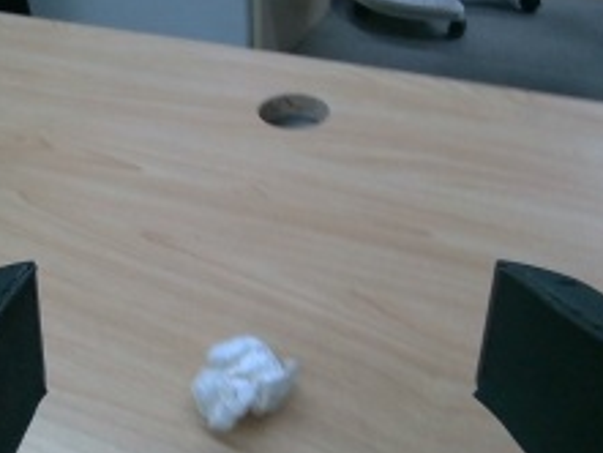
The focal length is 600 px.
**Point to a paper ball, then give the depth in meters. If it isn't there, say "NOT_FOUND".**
(244, 383), 0.222 metres

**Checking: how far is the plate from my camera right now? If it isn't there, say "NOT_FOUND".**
NOT_FOUND

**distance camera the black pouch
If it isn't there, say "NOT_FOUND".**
NOT_FOUND

